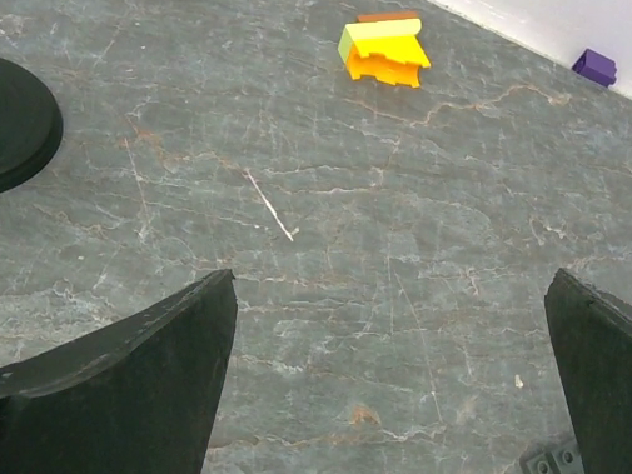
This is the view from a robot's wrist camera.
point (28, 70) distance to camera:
16.3 inches
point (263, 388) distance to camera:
14.1 inches
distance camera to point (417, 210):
17.4 inches
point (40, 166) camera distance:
15.5 inches
